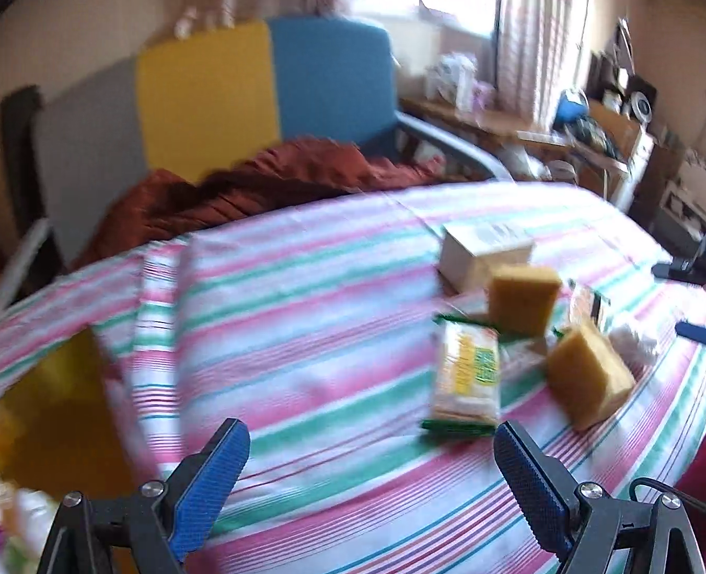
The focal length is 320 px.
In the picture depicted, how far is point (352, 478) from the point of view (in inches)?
7.00

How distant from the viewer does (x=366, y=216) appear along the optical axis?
0.421 m

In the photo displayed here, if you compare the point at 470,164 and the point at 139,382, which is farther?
the point at 470,164

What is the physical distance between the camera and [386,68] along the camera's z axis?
2.744ft

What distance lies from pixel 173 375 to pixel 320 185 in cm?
36.4

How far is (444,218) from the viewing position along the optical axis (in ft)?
1.395

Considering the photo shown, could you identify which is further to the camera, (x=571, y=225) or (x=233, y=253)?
(x=571, y=225)

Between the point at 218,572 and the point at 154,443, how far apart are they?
0.109 metres

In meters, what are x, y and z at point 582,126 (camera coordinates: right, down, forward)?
(1.221, -0.941, 1.269)

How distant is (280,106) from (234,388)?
0.813 meters

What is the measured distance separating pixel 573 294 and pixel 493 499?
0.242 m

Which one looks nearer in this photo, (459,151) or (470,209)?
(470,209)

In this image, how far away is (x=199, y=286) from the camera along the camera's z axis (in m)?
0.312

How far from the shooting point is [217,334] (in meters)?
0.267

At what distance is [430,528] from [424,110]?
1.225 meters

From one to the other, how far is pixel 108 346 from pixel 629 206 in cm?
272.7

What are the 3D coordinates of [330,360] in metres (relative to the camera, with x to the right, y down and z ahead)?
(-0.019, 0.058, 0.250)

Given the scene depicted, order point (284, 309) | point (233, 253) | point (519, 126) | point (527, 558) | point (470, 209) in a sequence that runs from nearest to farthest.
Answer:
point (527, 558) < point (284, 309) < point (233, 253) < point (470, 209) < point (519, 126)

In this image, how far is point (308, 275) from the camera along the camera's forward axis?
0.328 metres

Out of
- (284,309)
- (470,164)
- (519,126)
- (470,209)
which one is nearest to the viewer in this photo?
(284,309)

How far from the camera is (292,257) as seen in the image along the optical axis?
35.0 cm

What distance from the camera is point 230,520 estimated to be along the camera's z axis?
15.0 cm

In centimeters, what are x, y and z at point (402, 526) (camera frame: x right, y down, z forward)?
(2.8, 14.3, 15.2)
